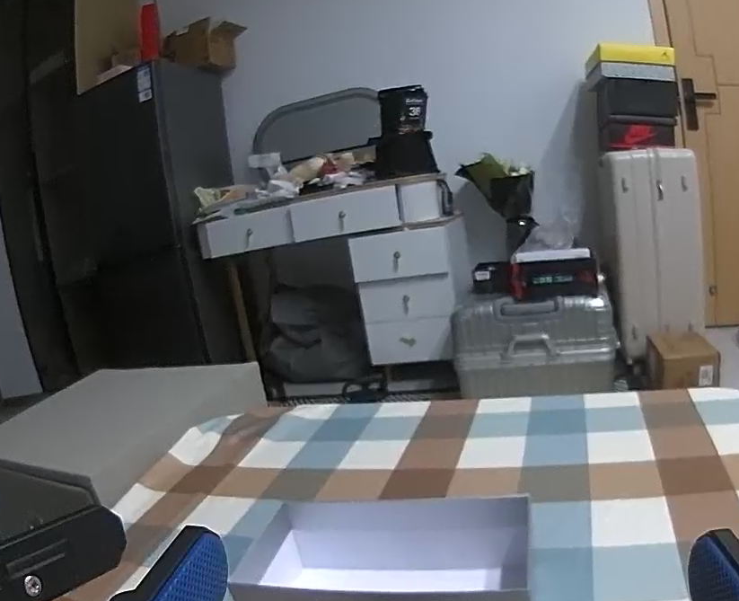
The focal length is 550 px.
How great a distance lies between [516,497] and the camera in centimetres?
33.5

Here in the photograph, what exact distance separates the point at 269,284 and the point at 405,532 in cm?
214.8

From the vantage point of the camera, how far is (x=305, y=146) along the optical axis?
90.20 inches

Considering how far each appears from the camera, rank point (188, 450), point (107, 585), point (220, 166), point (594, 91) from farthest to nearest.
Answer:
1. point (220, 166)
2. point (594, 91)
3. point (188, 450)
4. point (107, 585)

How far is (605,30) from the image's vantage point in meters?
1.859

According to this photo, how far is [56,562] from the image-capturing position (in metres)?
0.112

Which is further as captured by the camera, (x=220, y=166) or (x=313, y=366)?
(x=220, y=166)

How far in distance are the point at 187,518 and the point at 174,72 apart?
205.8 centimetres

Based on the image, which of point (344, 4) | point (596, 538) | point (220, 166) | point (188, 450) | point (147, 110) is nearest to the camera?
point (596, 538)

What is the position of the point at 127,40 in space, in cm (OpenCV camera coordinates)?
(-126.1, -132.4, 239.7)

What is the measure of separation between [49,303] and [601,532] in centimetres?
285.1

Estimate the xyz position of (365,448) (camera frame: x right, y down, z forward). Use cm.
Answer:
(-0.7, 16.1, 59.1)

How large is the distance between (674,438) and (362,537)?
322 mm

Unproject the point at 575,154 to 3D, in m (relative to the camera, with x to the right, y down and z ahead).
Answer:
(0.783, -0.594, 2.021)

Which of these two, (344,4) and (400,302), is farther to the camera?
(344,4)

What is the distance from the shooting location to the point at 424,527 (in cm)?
35.9

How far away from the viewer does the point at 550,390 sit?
60.20 inches

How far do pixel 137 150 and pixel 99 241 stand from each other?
470 mm

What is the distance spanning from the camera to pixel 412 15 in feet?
6.843

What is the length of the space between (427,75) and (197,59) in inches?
40.62

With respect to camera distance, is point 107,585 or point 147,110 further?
point 147,110

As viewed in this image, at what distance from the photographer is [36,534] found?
0.373ft

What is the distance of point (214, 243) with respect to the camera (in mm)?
2078
